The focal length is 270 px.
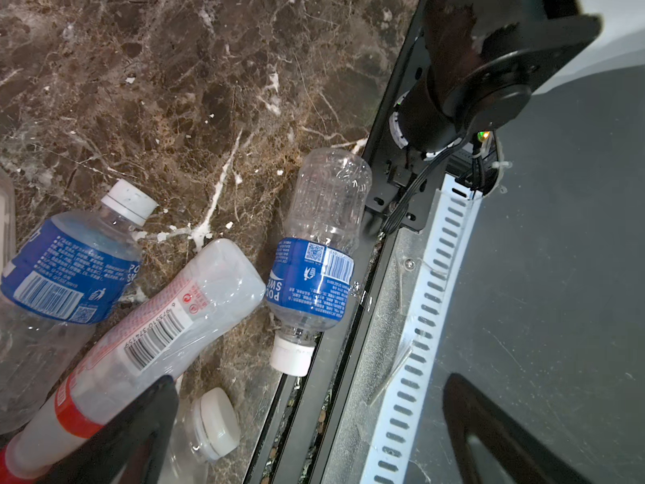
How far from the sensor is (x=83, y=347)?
7.90 inches

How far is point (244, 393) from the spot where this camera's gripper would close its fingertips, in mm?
162

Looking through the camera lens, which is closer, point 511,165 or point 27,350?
point 27,350

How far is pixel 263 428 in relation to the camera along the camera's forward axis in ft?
0.75

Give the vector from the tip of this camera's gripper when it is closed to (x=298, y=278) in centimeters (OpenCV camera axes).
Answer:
(-1.1, -2.5, 9.4)

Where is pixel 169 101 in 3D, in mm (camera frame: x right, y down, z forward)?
(-144, -124, 245)

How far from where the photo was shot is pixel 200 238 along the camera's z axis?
0.24 meters

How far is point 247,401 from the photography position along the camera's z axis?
228 mm

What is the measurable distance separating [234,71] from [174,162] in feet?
0.34

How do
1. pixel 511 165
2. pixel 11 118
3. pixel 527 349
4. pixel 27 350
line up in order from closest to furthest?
pixel 27 350, pixel 11 118, pixel 527 349, pixel 511 165

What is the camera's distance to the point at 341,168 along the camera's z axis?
20.7cm

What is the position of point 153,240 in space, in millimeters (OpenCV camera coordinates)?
(-147, -2, 227)

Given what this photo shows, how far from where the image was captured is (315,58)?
0.928 ft

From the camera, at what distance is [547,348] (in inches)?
11.47

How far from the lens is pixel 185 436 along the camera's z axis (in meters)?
0.18

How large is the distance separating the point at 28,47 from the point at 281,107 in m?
0.23

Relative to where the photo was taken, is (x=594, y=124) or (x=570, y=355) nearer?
(x=570, y=355)

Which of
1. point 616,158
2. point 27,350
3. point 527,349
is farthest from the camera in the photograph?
point 616,158

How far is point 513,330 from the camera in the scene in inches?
11.26

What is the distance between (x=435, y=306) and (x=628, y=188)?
0.951 feet

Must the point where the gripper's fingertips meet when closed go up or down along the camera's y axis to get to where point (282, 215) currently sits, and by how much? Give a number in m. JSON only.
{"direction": "up", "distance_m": 0.071}

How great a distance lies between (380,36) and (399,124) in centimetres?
11.5

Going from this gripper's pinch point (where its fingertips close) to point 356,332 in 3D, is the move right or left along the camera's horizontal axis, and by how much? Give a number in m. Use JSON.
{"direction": "right", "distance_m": 0.037}

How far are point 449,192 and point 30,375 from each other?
36.3cm

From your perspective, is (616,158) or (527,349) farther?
(616,158)

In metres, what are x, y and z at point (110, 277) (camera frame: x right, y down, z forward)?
(-0.143, 0.022, 0.176)

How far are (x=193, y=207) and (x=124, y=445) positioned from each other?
0.651 feet
